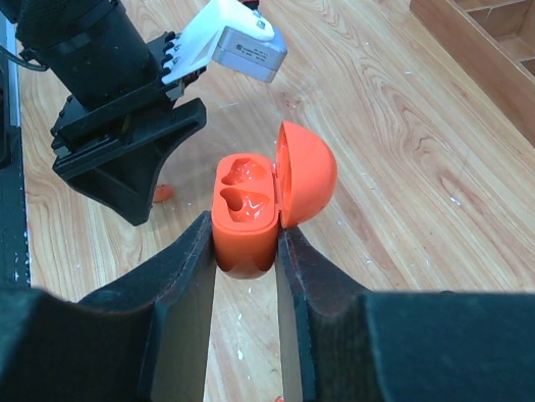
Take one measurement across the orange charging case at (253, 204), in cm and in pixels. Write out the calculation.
Actual size ≈ 4.6 cm
Edges: (215, 248), (315, 136)
Size in the image = √((315 − 215)² + (248 − 136)²) = 150 px
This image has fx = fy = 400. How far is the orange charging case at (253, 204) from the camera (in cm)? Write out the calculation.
Depth = focal length × actual size ÷ size in the image = 400 × 4.6 ÷ 150 = 12.3 cm
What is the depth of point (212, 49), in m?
0.23
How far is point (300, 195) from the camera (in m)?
0.11
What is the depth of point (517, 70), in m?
0.36
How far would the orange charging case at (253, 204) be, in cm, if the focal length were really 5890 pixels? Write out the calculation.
Depth = focal length × actual size ÷ size in the image = 5890 × 4.6 ÷ 150 = 180.6 cm
